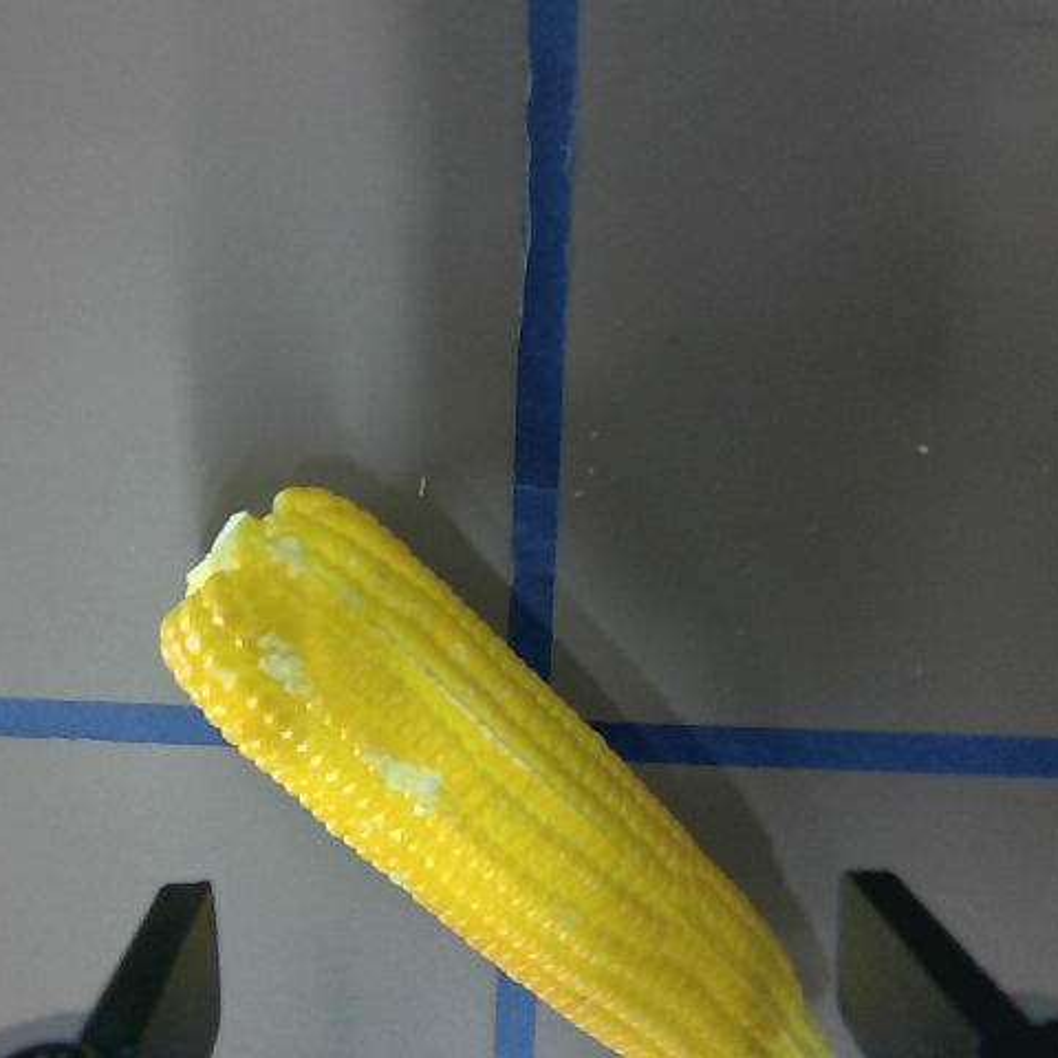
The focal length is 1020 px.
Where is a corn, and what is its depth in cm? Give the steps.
Location: (333, 660)
Edges: (421, 905), (586, 725)
Apparent size = sqrt((586 - 421)^2 + (905 - 725)^2) = 244 px
Physical size: about 4.8 cm
Distance = focal length * physical size / apparent size = 1020 * 4.8 / 244 = 20.1 cm
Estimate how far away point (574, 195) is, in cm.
20.9
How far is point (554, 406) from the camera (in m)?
0.219
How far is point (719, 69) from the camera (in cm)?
20.2
